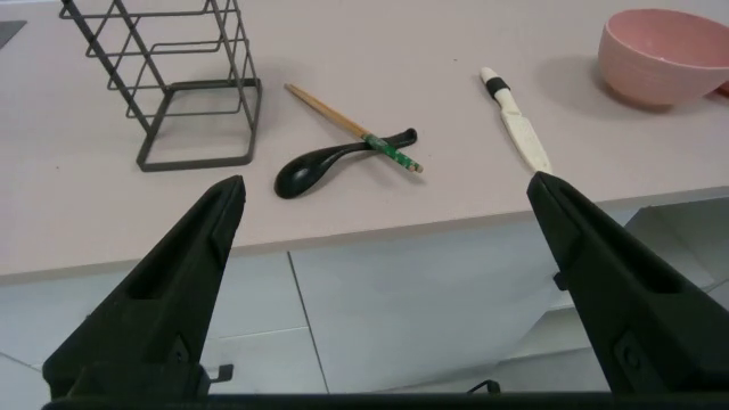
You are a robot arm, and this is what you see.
Q1. Find the distance between the white knife at (515, 116) and the camera.
1) 23.7 cm
2) 77.4 cm
3) 42.8 cm
A1. 3)

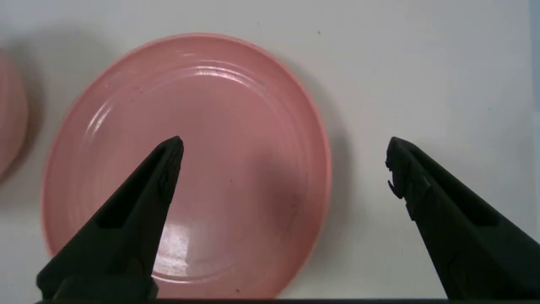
Q2. Find the distance between the surface at (254, 55) and the camera.
1) 68.0 cm
2) 33.9 cm
3) 17.0 cm
A2. 3)

